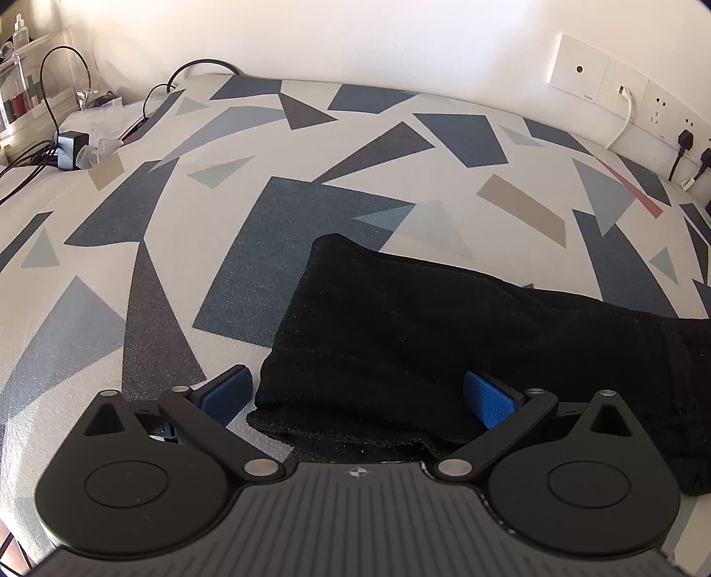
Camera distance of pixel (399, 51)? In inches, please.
15.3 inches.
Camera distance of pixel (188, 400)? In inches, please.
3.7 inches.
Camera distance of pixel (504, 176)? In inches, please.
11.6 inches.
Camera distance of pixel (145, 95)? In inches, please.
18.4 inches.
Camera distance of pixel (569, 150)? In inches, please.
14.4 inches.
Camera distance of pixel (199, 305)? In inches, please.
7.4 inches.
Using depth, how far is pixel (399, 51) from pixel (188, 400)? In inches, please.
19.7 inches.
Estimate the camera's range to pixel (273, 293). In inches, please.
7.7 inches.
